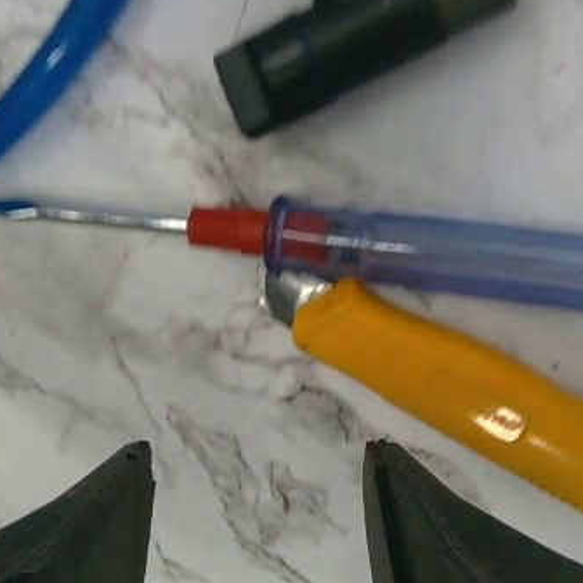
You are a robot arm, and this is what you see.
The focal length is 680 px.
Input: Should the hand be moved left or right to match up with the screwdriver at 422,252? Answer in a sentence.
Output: The lateral correction needed for the screwdriver at 422,252 is to the right.
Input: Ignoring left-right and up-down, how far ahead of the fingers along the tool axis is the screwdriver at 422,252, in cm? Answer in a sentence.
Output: In the pointing direction, the distance still to close between the jaws and the screwdriver at 422,252 is 6.2 cm.
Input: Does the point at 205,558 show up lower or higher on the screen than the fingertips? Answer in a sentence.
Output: In the camera image, the point at 205,558 appears lower than the fingertips.
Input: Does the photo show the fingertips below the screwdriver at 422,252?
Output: Yes.
